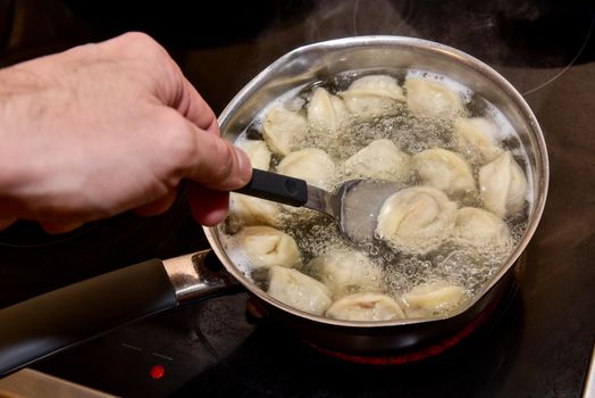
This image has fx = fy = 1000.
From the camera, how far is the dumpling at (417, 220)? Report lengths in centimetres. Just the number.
51.5
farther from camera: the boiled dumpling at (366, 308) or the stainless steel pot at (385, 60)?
stainless steel pot
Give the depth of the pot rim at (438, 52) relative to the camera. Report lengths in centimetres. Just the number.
56.3
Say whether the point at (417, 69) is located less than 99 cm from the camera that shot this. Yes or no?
yes
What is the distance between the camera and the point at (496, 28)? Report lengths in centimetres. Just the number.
66.2
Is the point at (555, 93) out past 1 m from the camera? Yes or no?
no
